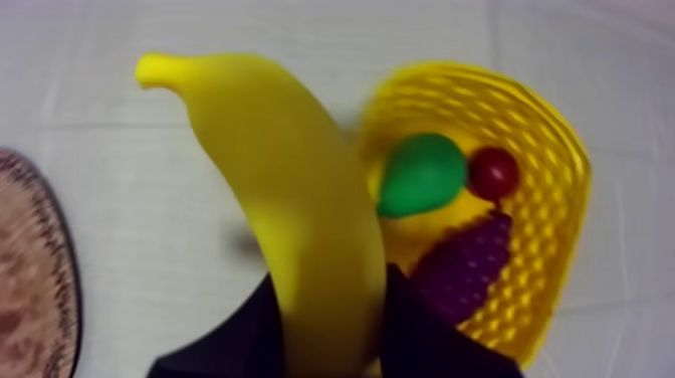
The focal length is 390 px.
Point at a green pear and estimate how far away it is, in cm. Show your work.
Position in the image: (422, 173)
Edges: (382, 180), (466, 166)
Span in the image = sqrt((466 - 382)^2 + (180 - 166)^2) = 85 px
True span: about 6.6 cm
Depth = focal length * true span / span in the image = 390 * 6.6 / 85 = 30.3 cm
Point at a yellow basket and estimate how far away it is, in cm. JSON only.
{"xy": [563, 201], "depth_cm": 27.1}
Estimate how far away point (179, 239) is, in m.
0.315
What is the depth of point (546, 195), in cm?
29.0
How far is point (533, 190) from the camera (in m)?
0.304
